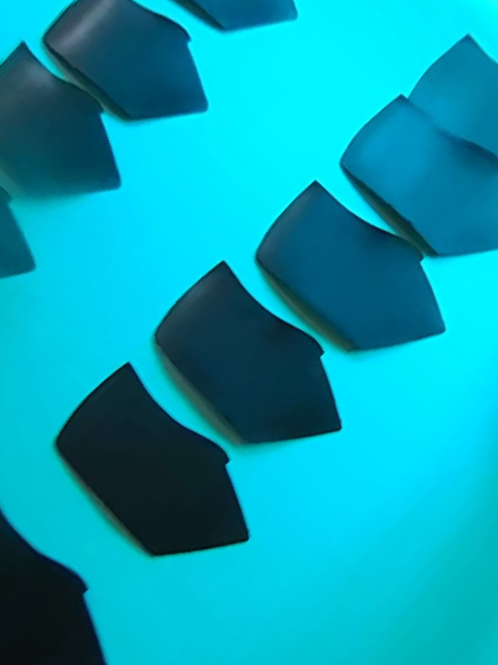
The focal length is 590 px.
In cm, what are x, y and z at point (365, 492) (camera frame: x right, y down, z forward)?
(7.3, 10.0, 35.8)

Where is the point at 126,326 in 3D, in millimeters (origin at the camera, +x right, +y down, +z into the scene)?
(-82, -3, 402)

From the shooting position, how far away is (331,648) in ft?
1.064

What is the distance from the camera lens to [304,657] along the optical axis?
12.80 inches

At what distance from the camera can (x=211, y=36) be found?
0.459m

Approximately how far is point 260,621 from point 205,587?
0.129 feet

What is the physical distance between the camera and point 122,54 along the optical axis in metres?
0.455

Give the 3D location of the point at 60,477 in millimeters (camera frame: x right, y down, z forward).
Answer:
(-120, 93, 377)

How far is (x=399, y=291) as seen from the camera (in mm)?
397

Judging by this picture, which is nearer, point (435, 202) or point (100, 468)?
point (100, 468)

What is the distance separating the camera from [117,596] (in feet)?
1.151

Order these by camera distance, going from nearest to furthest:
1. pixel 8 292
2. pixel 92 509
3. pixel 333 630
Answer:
pixel 333 630 < pixel 92 509 < pixel 8 292

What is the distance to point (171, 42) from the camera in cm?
44.7

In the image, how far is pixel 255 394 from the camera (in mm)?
386

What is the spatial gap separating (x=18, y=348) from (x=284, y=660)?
0.262 meters

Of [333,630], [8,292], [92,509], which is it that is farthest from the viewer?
[8,292]

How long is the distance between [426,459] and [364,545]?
6.7 cm

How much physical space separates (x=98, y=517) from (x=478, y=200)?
332 mm

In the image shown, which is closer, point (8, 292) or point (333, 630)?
point (333, 630)

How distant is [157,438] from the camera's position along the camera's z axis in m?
0.372

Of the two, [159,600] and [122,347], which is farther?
[122,347]

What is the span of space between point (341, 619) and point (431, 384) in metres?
0.157

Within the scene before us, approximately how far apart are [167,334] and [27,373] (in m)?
0.096
